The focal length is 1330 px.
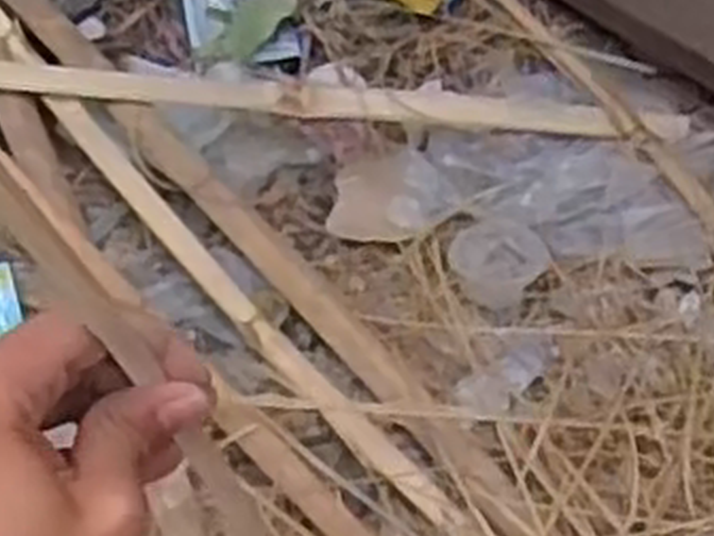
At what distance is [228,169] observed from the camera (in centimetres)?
102.8

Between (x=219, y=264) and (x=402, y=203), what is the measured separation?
0.137 meters

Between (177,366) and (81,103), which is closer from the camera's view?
(177,366)

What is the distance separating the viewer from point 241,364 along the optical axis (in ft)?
2.989

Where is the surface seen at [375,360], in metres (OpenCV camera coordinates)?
(0.012, 0.063, 0.898)

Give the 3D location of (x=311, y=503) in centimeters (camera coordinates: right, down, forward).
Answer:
(-2.9, 14.7, 83.4)

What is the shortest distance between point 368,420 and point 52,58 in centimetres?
38.4

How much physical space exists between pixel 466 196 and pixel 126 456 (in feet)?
2.009

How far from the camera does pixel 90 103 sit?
0.996m

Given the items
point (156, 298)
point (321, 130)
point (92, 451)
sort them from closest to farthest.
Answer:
point (92, 451), point (156, 298), point (321, 130)

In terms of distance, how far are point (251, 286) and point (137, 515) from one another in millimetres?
561

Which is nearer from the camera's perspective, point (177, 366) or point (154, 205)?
point (177, 366)

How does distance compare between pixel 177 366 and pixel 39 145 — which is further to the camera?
pixel 39 145

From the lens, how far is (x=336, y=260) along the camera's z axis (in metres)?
0.969

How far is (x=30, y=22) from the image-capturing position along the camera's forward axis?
3.406 feet

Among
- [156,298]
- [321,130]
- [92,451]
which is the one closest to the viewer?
[92,451]

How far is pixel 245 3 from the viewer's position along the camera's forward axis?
1127mm

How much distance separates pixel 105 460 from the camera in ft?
1.301

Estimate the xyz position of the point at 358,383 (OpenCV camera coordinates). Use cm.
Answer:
(0.1, 7.9, 90.2)

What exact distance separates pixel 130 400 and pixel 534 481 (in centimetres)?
44.9

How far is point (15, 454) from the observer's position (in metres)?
0.366

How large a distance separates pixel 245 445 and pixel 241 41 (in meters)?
0.387

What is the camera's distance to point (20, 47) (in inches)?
40.06
